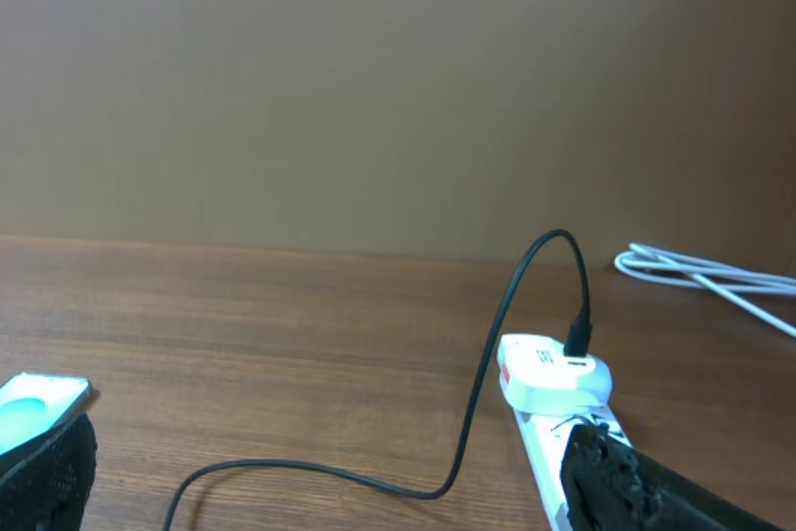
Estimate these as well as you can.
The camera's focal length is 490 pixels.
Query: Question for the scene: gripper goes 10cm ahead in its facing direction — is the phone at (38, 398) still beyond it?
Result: Yes
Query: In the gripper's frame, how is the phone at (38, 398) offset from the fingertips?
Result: Left: 0.222m, down: 0.170m and forward: 0.217m
